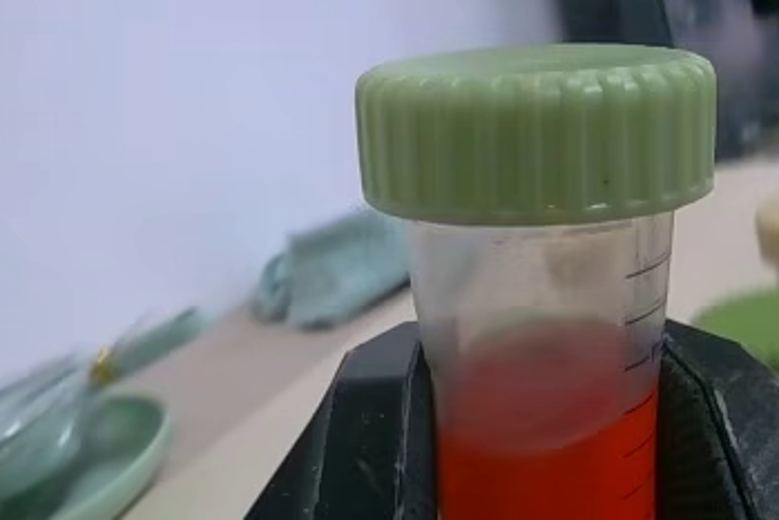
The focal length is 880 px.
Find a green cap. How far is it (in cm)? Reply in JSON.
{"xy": [561, 135], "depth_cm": 6.9}
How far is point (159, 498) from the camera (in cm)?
45.2
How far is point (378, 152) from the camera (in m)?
0.078
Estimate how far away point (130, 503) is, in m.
0.450
